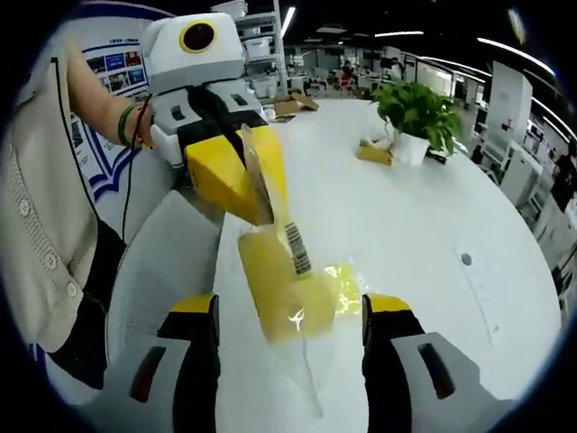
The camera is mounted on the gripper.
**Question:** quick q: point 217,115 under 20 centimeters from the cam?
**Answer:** Yes

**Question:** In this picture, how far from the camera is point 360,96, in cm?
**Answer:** 453.2 centimeters

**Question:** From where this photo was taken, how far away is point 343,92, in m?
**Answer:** 4.573 meters

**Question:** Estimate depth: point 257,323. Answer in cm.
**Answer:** 29.5 centimeters

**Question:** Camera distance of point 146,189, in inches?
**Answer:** 58.9 inches

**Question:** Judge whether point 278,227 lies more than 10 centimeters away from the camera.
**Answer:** No

